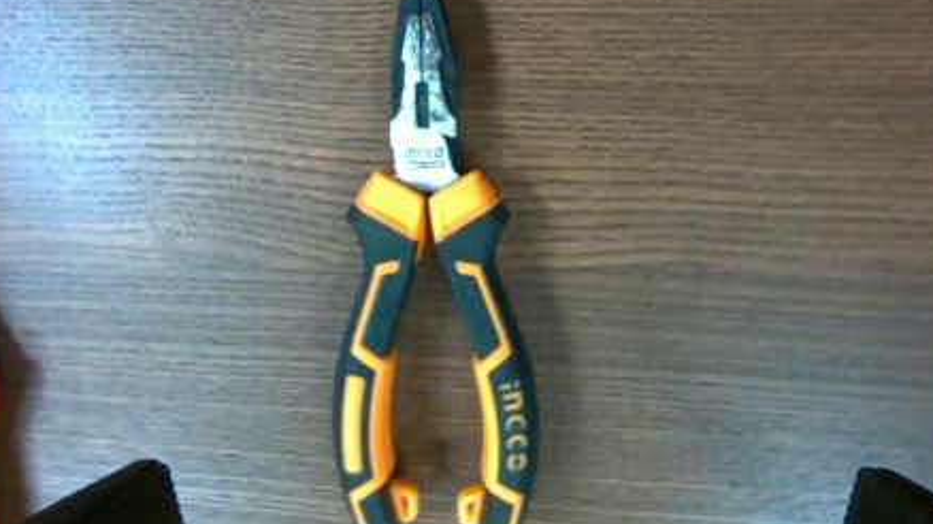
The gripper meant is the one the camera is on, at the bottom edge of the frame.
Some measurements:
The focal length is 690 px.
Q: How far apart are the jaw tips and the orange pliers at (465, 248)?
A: 0.091 metres from the fingertips.
